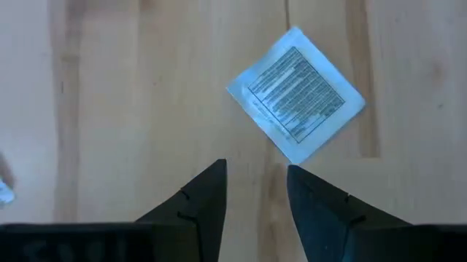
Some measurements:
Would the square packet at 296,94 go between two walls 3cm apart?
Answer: nope
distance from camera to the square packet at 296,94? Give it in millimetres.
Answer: 128mm from the camera.
